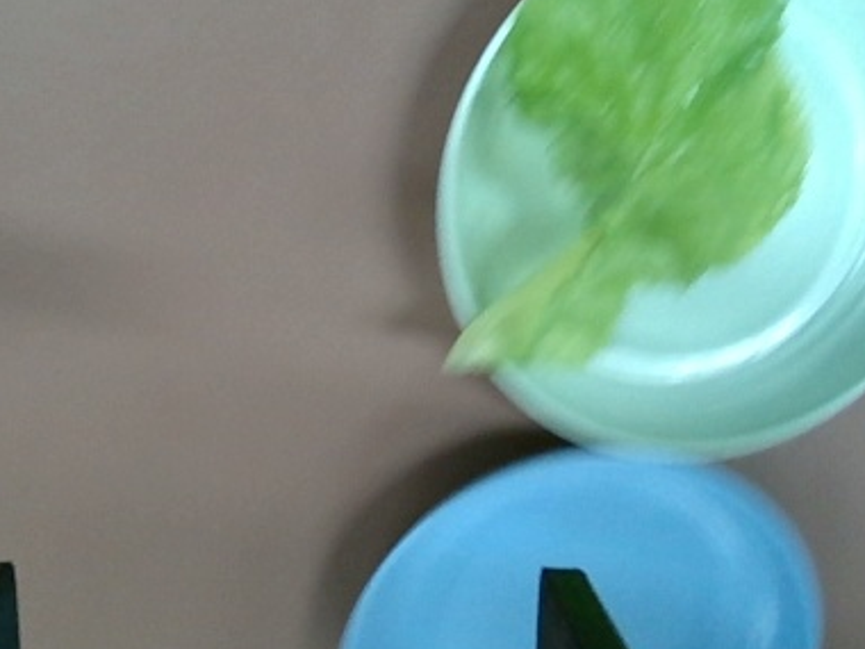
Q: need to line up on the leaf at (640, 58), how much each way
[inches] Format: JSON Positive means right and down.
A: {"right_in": 4.5, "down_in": -5.0}
